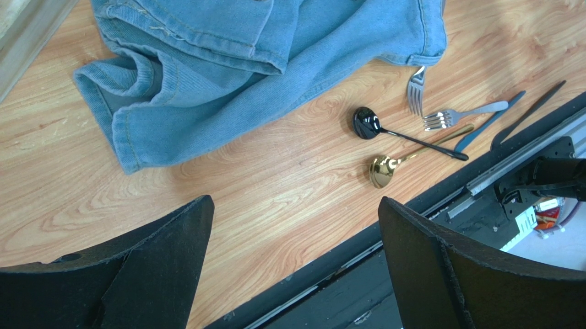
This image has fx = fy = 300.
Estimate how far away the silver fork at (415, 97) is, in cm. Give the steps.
Real size ~ 5.8 cm
Opposite edges: (414, 113), (417, 71)
Size in pixels = sqrt((417 - 414)**2 + (113 - 71)**2) = 42 px
Distance from the camera = focal length * real size / size in pixels = 300 * 5.8 / 42 = 41.4 cm
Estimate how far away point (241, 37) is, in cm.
28.2
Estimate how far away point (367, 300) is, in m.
0.392
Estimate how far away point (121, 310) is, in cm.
7.2
